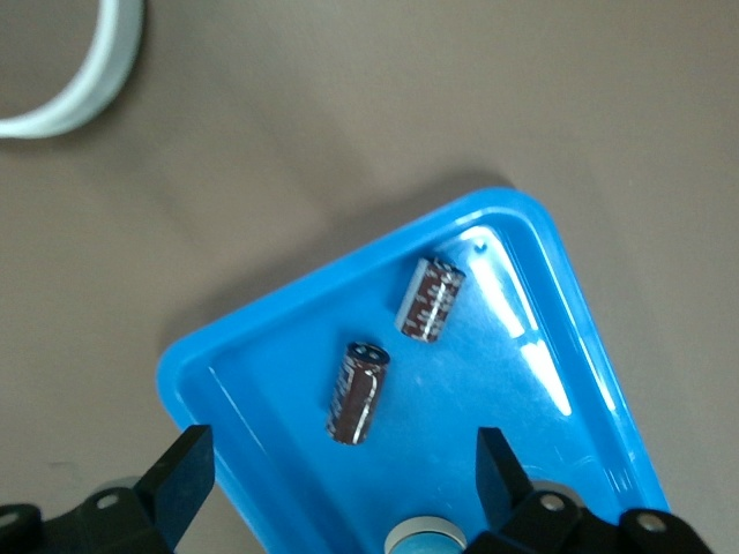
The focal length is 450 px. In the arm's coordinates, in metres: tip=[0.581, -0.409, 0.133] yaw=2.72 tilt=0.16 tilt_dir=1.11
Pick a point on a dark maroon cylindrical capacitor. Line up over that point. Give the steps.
Dark maroon cylindrical capacitor: at (365, 362)
Going straight down, the gripper lands at: (358, 326)
Offset right in the image ≈ 0.005 m
Offset up in the image ≈ -0.013 m
Image right, in the arm's axes = (cos(yaw), sin(yaw)) = (cos(2.72), sin(2.72)) = (-0.912, 0.409)
Image up, in the arm's axes = (-sin(yaw), cos(yaw)) = (-0.409, -0.912)
Move = offset right × image right + offset up × image up = 0.005 × (-0.912, 0.409) + (-0.013) × (-0.409, -0.912) = (0.001, 0.014) m
Target = tip + move = (0.581, -0.409) + (0.001, 0.014) = (0.582, -0.395) m
Distance to move = √(0.001² + 0.014²) = 0.014 m
Lined up before the move (within 0.02 m)? 0.014 < 0.02, so yes
